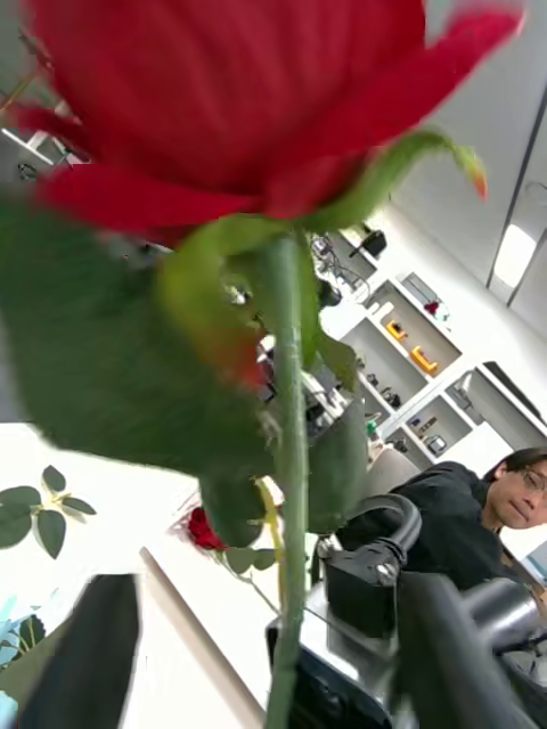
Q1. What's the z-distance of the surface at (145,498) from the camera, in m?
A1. 0.68

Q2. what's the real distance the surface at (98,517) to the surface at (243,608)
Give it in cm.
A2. 26

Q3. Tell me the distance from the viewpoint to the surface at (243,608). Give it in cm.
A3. 66

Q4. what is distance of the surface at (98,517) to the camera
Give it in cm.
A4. 58

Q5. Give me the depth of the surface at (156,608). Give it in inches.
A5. 21

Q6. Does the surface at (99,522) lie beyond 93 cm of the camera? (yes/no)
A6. No

